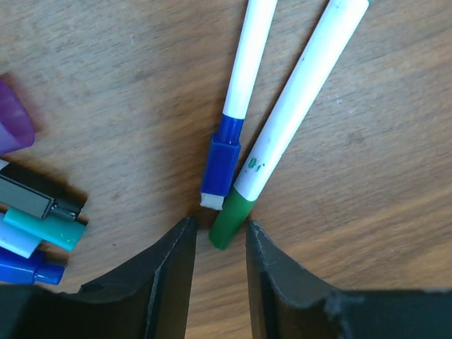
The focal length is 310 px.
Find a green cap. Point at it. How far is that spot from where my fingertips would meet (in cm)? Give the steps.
Where the fingertips would meet: pixel (220, 224), depth ≈ 14.8 cm
Green cap: pixel (234, 216), depth ≈ 14.0 cm
Ahead = object depth - fingertip depth = 14.0 - 14.8 = -0.8 cm
Right of the fingertips ≈ 0.7 cm
Down from the fingertips ≈ -0.5 cm
Straight-line distance = √(ahead² + right² + down²) = √((-0.8)² + 0.7² + (-0.5)²) = 1.2 cm
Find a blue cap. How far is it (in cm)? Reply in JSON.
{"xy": [222, 165], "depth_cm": 12.5}
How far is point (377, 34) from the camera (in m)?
0.121
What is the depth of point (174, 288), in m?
0.092
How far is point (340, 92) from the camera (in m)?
0.130
